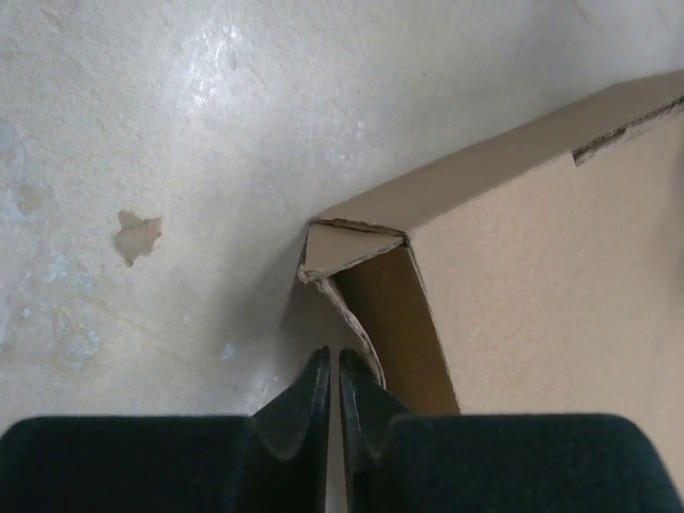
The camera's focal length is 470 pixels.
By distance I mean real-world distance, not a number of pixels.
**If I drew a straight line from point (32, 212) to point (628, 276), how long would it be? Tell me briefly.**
About 185 millimeters, straight-line.

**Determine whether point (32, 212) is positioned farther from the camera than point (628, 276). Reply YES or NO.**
NO

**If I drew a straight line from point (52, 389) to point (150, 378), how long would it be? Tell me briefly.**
Roughly 27 millimeters.

